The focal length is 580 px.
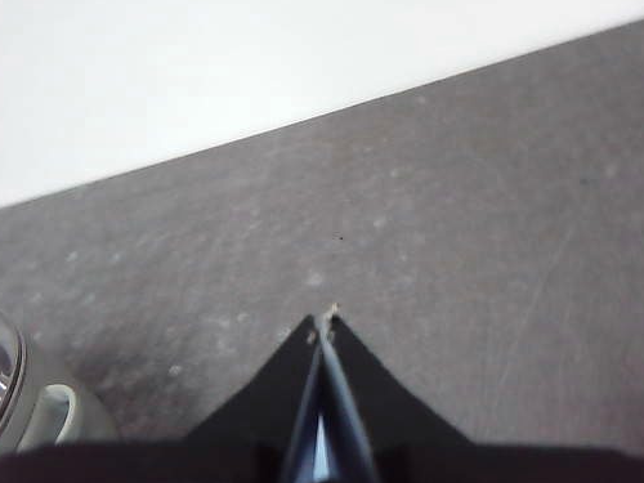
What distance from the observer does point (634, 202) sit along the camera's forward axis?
1.520ft

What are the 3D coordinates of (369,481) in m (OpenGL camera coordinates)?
(0.006, -0.032, -0.079)

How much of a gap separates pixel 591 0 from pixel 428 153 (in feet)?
0.923

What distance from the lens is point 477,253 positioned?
483 millimetres

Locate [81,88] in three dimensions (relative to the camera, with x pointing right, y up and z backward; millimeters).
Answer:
(-334, 214, -804)

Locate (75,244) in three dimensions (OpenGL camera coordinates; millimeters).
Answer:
(-320, -3, -758)

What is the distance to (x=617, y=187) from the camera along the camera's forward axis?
1.583 feet

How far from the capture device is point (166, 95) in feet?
2.631

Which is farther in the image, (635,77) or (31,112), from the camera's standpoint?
(31,112)

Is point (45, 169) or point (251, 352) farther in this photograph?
point (45, 169)

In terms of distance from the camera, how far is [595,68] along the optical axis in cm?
63.1

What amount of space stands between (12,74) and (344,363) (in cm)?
85.6

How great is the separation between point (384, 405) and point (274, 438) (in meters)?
0.019

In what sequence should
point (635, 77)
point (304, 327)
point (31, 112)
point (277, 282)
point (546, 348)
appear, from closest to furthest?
point (304, 327) → point (546, 348) → point (277, 282) → point (635, 77) → point (31, 112)

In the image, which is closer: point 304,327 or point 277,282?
point 304,327

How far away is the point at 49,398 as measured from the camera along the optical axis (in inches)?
14.05

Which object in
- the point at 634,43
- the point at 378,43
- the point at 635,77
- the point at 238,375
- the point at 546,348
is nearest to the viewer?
the point at 546,348

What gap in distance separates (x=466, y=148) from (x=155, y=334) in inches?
14.32

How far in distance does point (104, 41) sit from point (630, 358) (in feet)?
2.302

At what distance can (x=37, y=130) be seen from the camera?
85.5 centimetres

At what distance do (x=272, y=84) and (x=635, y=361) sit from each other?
567 millimetres

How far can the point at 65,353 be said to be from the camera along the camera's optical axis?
0.584m

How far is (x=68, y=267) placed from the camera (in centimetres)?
71.5
